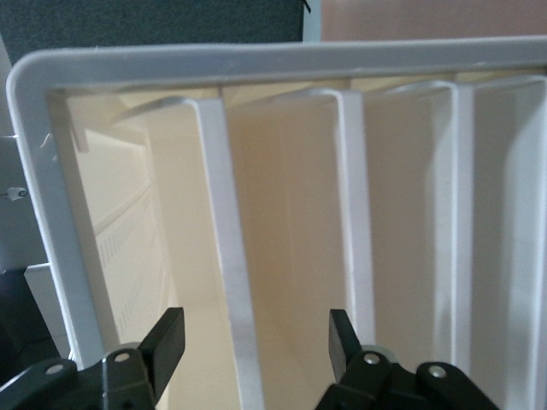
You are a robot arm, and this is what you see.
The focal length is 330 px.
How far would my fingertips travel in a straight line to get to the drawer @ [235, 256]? 45 millimetres
